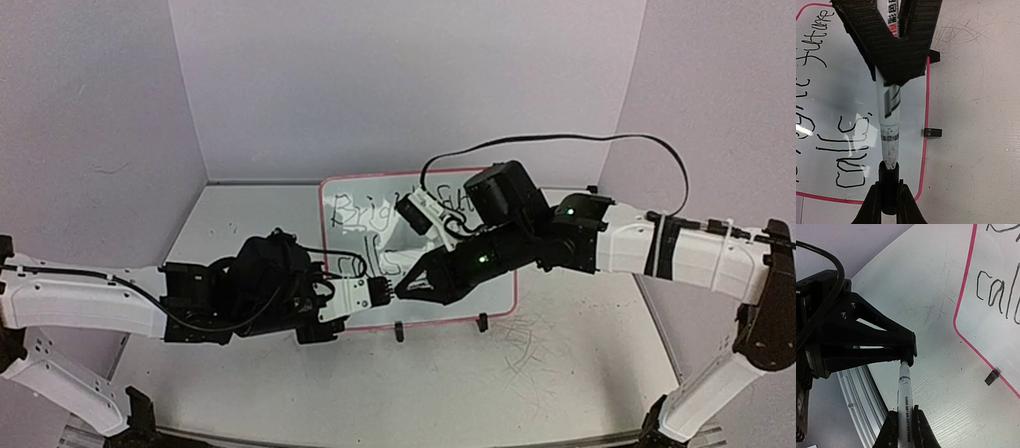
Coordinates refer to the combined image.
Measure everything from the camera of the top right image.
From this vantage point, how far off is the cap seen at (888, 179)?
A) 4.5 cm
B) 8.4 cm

B) 8.4 cm

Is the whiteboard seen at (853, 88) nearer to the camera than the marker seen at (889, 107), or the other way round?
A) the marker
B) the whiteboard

A) the marker

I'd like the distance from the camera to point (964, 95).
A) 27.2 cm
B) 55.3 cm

A) 27.2 cm

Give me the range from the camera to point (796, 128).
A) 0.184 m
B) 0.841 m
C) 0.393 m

A) 0.184 m

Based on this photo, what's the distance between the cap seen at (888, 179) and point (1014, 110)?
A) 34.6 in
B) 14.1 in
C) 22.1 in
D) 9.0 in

D) 9.0 in

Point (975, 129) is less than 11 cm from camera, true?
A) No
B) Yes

A) No

